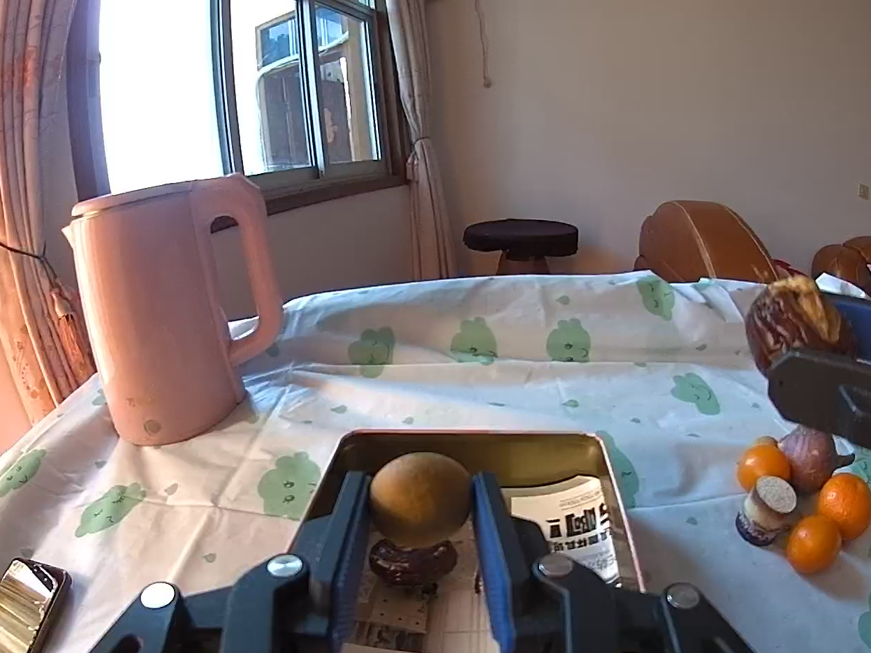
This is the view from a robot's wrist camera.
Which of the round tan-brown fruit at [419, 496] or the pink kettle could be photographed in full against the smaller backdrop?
the round tan-brown fruit

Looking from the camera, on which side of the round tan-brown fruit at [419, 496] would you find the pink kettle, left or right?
left

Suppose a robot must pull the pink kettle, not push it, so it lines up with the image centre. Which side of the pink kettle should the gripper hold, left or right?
right

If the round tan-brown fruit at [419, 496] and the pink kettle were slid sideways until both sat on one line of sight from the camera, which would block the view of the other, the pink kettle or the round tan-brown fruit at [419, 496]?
the round tan-brown fruit

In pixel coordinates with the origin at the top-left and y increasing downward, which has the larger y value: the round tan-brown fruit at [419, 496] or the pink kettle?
the round tan-brown fruit

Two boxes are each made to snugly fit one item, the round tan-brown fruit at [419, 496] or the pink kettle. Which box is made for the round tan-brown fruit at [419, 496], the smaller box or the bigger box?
the smaller box

